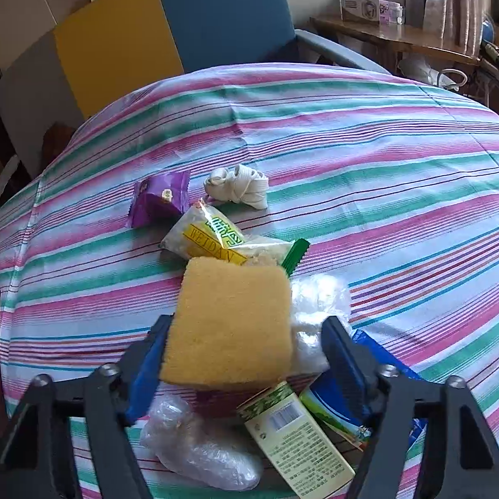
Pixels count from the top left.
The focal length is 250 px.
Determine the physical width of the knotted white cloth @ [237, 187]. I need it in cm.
3.3 centimetres
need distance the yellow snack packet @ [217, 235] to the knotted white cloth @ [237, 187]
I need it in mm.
47 millimetres
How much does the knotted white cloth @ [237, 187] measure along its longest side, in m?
0.051 metres
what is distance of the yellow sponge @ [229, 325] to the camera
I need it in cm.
10.5 centimetres
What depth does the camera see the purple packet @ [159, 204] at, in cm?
20.9 centimetres
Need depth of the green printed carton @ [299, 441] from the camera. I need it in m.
0.097 metres
